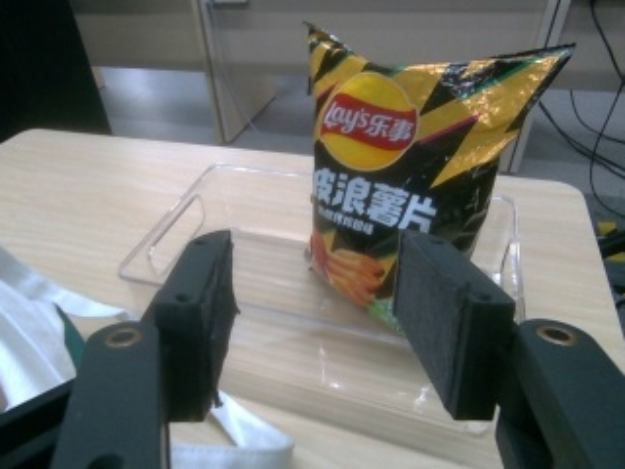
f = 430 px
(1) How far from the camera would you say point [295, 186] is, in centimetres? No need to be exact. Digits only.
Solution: 38
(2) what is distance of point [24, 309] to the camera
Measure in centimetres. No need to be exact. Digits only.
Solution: 19
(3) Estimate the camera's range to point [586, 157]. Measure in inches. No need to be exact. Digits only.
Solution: 68
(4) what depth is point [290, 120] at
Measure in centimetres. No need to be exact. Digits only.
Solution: 208
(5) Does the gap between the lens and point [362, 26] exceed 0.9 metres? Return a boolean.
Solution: true
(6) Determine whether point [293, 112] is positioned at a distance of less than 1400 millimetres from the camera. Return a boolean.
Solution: false
